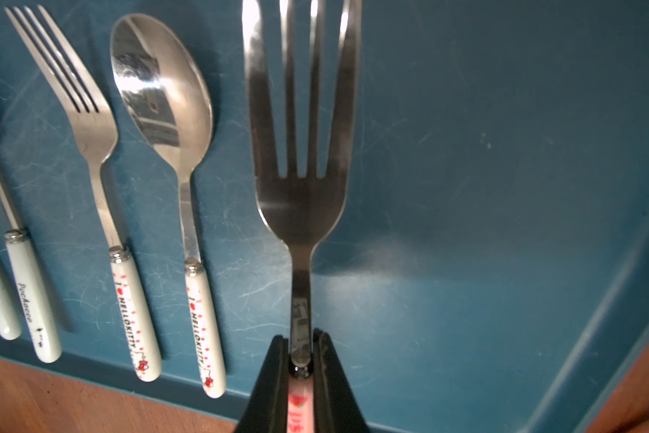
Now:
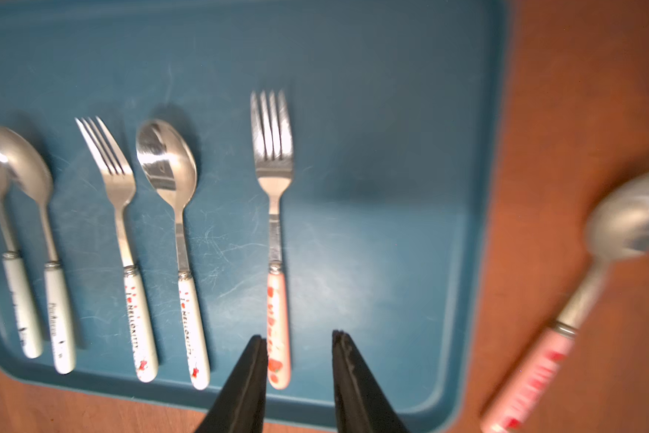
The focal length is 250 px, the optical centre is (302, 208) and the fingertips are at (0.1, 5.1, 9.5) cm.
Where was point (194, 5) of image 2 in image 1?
out of view
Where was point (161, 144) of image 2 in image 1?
[149, 57]
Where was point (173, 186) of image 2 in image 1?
[175, 139]
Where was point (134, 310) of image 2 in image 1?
[127, 303]
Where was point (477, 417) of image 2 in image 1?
out of view
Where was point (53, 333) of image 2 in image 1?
[28, 318]
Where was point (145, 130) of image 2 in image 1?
[119, 29]
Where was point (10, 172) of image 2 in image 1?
out of view
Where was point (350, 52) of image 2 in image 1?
out of view
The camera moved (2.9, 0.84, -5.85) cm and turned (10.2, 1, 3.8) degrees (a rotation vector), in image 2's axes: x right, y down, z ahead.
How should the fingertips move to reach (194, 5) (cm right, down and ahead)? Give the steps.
In image 1: out of view, so can't triangulate
Depth: about 14.8 cm
Right of the camera: about -6.4 cm
Down from the camera: about -11.2 cm
From the fingertips = (right, down, depth) - fingertips = (-6.4, -11.2, 14.8) - (0.1, 5.1, 9.5) = (-6.5, -16.3, 5.3) cm
Between the fingers? no
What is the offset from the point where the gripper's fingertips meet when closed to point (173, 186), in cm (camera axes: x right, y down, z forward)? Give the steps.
In image 1: (175, 139)
Lens distortion: small
With the camera's turn undone = (175, 139) rotated by (-10.2, -1, -3.8) degrees = (171, 193)
Parallax in y = 193 - 186 = 7 px, too small to triangulate
Depth: about 15.9 cm
Right of the camera = (x - centre x) * depth / focal length = (173 - 302) * 15.9 / 250 = -8.2 cm
Down from the camera = (y - centre y) * depth / focal length = (186 - 208) * 15.9 / 250 = -1.4 cm
From the fingertips = (right, down, depth) - fingertips = (-8.2, -1.4, 15.9) - (0.1, 5.1, 9.5) = (-8.3, -6.5, 6.4) cm
Between the fingers? no
